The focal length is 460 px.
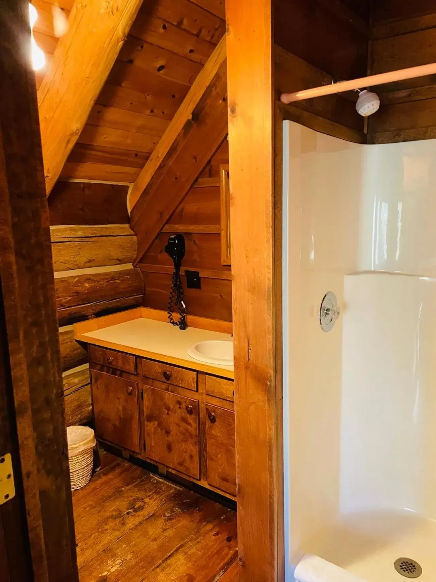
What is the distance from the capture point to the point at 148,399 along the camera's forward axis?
2473mm

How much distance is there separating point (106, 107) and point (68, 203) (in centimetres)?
64

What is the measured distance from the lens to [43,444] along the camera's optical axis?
82cm

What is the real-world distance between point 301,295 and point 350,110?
0.83 m

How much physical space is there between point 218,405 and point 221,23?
181 centimetres

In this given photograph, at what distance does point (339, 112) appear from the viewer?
1.79 metres

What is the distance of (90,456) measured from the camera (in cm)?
252

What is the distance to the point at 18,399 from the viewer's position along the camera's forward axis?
0.75m

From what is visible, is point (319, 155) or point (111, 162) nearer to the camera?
point (319, 155)

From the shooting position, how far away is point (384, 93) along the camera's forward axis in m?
1.96

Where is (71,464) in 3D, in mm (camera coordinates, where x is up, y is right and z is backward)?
(-923, -780, -2436)

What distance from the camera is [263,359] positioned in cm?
155

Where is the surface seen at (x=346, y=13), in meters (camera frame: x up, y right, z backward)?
(1.06, 0.49, -1.74)

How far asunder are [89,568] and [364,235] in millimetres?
1893

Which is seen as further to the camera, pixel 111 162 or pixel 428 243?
pixel 111 162

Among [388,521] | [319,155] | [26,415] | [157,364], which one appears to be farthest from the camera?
[157,364]

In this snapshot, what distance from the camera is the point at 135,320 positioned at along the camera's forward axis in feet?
10.1

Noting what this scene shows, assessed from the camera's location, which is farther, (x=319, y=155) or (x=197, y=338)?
(x=197, y=338)

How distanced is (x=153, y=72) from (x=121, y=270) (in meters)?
1.28

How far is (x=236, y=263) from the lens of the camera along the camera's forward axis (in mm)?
1567

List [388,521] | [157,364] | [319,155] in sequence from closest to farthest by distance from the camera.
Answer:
[319,155], [388,521], [157,364]

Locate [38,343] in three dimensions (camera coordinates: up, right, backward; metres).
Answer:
(-0.09, -0.31, -0.79)

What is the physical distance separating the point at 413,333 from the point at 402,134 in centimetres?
85
